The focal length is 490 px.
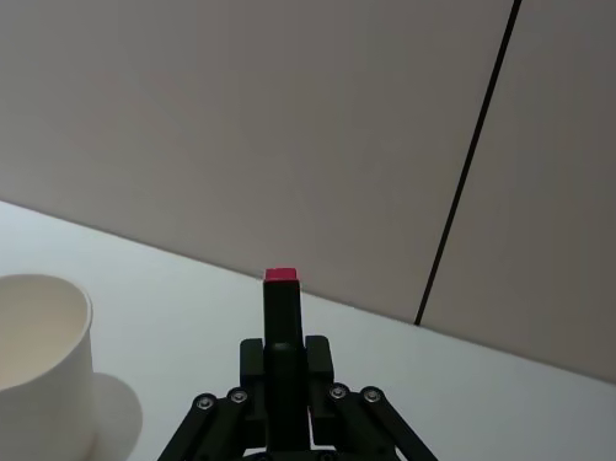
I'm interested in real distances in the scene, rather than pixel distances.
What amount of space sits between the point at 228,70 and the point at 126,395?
0.249m

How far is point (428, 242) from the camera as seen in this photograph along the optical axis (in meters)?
0.387

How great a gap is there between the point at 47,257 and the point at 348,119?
31.5 centimetres

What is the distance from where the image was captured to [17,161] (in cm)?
47.3

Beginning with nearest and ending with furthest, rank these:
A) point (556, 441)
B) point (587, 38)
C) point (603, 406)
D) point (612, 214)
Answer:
point (587, 38)
point (612, 214)
point (556, 441)
point (603, 406)

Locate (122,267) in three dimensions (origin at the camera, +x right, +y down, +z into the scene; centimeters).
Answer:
(-17.7, 3.5, 45.0)

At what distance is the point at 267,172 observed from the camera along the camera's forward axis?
395 millimetres

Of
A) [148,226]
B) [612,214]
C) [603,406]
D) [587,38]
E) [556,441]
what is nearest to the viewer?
[587,38]

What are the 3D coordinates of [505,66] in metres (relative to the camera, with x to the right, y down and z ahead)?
(0.121, -0.101, 0.301)

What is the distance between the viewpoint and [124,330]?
1.285 ft

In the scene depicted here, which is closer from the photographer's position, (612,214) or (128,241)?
(612,214)

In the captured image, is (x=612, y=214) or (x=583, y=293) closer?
(x=612, y=214)

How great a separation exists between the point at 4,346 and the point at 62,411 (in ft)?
0.215

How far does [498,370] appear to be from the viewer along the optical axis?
0.401 metres

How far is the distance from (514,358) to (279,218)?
0.225 m

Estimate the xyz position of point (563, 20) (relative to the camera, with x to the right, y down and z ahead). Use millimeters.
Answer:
(144, -119, 278)

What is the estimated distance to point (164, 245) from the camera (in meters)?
0.474

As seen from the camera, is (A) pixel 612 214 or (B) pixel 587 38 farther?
(A) pixel 612 214

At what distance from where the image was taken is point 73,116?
0.421m

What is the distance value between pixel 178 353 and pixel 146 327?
0.040 meters

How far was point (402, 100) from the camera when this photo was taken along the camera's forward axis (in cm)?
33.0

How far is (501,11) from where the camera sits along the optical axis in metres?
0.284

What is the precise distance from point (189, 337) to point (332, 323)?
12.1cm
